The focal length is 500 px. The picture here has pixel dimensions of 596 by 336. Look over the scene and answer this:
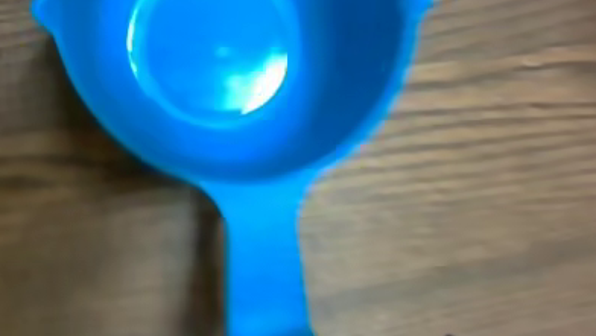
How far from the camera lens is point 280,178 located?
0.121 meters

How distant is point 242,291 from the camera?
12.0 cm

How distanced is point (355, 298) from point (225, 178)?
8.1 centimetres

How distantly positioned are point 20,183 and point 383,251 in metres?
0.125

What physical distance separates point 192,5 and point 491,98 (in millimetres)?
113

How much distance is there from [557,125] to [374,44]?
0.328 feet

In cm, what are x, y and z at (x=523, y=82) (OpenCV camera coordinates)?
(8.3, -3.1, 19.5)

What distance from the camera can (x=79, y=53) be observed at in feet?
0.375

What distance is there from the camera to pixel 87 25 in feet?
0.399

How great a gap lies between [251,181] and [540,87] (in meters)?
0.131

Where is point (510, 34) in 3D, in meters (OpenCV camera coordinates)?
(0.077, -0.048, 0.193)

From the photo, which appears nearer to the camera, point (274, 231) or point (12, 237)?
point (274, 231)

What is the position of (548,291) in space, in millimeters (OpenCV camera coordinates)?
(96, 48, 200)

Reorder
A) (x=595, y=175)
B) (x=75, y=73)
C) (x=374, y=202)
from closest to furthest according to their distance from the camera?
(x=75, y=73) → (x=374, y=202) → (x=595, y=175)

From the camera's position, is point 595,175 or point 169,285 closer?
point 169,285

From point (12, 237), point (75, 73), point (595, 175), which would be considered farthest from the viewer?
point (595, 175)

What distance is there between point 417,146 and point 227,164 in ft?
0.253

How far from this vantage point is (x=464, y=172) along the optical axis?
0.189 metres

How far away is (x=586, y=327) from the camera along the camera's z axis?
20.5 cm

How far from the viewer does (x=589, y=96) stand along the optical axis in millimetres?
203

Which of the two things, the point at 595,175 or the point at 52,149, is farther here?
the point at 595,175

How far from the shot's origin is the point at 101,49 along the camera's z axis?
0.427 feet

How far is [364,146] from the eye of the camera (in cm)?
17.8
